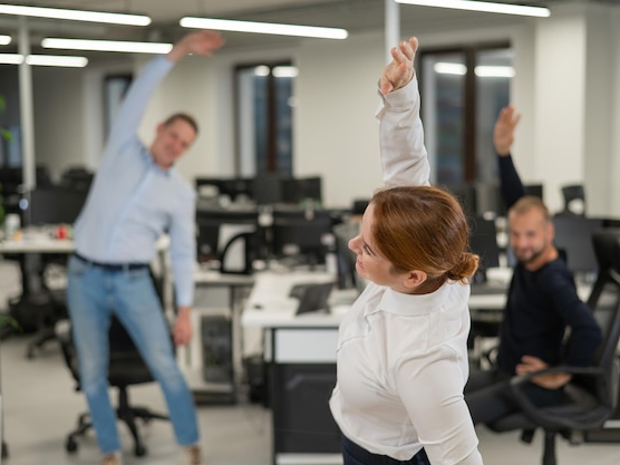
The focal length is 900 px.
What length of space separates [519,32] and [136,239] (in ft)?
25.5

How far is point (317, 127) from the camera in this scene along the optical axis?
12612 millimetres

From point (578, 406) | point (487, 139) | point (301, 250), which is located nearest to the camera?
point (578, 406)

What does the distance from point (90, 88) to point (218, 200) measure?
775cm

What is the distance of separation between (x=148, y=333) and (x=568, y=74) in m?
7.20

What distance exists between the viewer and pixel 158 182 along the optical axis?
4.00 meters

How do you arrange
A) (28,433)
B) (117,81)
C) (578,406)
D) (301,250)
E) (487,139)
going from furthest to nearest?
1. (117,81)
2. (487,139)
3. (301,250)
4. (28,433)
5. (578,406)

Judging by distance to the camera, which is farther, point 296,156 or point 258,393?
point 296,156

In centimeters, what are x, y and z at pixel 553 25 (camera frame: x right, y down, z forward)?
(269, -229, 997)

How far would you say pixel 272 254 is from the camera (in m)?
6.27

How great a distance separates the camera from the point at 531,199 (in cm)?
382

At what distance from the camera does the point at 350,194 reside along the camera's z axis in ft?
40.4

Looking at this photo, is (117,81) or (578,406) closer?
(578,406)

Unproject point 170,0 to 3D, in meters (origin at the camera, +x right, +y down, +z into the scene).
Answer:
(-1.62, -2.68, 10.36)

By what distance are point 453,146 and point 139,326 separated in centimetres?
875

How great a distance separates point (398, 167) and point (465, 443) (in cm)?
70

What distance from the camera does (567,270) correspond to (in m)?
3.62

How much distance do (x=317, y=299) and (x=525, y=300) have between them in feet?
3.14

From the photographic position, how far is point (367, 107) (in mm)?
11979

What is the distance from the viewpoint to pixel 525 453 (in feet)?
14.8

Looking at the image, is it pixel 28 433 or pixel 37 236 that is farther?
pixel 37 236

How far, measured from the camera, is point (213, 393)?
5470 mm

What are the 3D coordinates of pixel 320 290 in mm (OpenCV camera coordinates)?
(48, 266, 4122)
